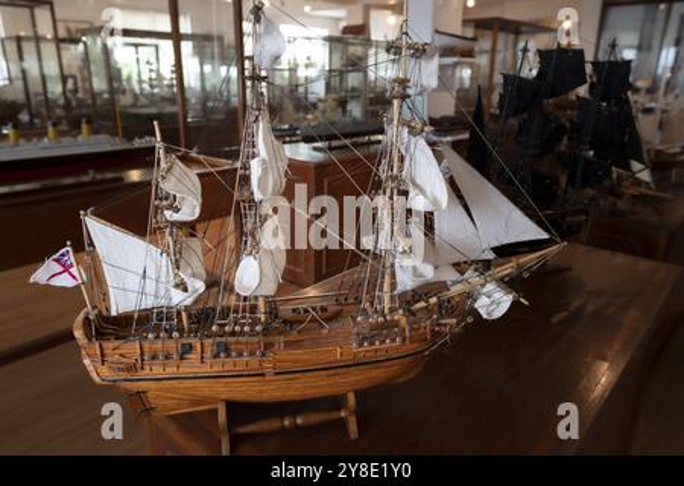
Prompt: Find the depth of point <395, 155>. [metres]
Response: roughly 0.967 metres

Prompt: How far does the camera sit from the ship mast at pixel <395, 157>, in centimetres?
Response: roughly 96.7 centimetres

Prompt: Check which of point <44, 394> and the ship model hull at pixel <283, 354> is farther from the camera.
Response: point <44, 394>

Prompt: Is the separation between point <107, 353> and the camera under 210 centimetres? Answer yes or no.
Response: yes

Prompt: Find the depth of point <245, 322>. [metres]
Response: roughly 0.997 metres

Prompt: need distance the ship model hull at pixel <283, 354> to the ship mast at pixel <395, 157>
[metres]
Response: roughly 0.342 metres

